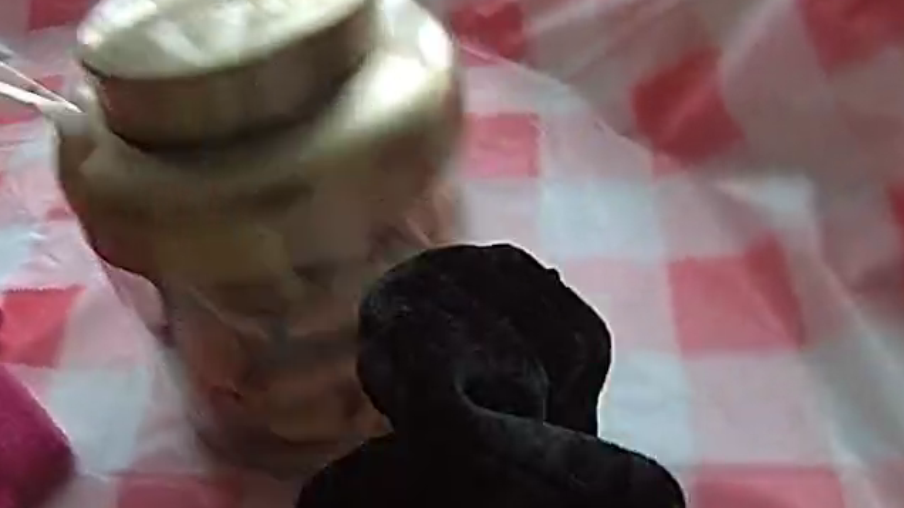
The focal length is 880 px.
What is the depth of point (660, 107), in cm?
42.0
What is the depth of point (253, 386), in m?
0.291
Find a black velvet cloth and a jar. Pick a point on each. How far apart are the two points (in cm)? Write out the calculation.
Black velvet cloth: at (493, 493), depth ≈ 10.8 cm
Jar: at (265, 145), depth ≈ 22.9 cm
Difference across the image ≈ 9.7 cm
Depth difference = 22.9 - 10.8 = 12.1 cm
Total distance = √(difference across the image² + depth difference²) = √(9.7² + 12.1²) = 15.5 cm
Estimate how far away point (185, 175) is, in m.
0.229
